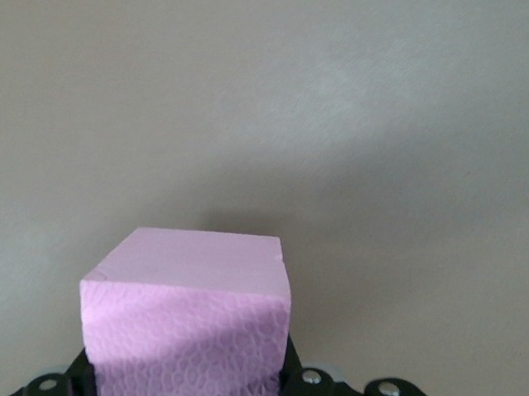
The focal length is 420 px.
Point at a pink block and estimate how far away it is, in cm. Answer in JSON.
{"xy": [186, 309], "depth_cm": 11.9}
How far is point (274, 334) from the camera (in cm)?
12.0
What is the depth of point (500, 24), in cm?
25.2
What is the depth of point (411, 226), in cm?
27.0
